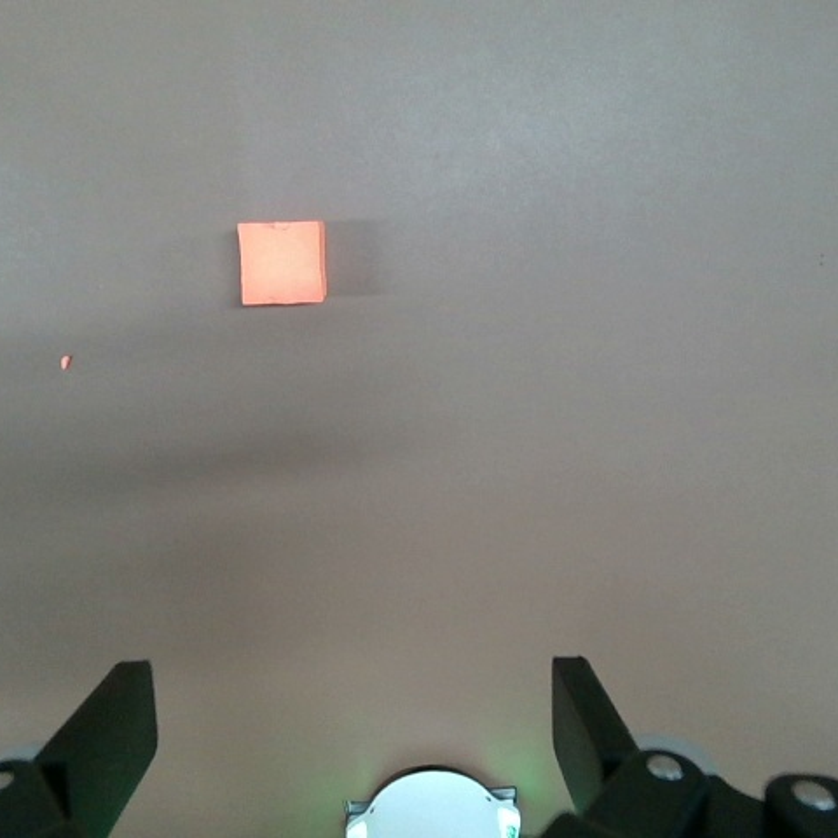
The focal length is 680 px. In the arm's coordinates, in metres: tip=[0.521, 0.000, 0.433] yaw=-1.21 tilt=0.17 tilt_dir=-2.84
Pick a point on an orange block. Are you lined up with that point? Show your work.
Orange block: pixel (280, 252)
Where the gripper would land: (386, 345)
Error right in the picture ≈ -0.078 m
Error up in the picture ≈ 0.083 m
Picture right, in the arm's axes = (cos(yaw), sin(yaw)) = (cos(-1.21), sin(-1.21)) = (0.353, -0.936)
Picture up, in the arm's axes = (-sin(yaw), cos(yaw)) = (0.936, 0.353)
Move = error right · picture right + error up · picture up = -0.078 · (0.353, -0.936) + 0.083 · (0.936, 0.353) = (0.050, 0.102) m
New position = tip + move = (0.521, 0.000) + (0.050, 0.102) = (0.571, 0.102) m
Distance to move = √(0.050² + 0.102²) = 0.114 m
Lined up (within 0.02 m)? 0.114 ≥ 0.02, so no
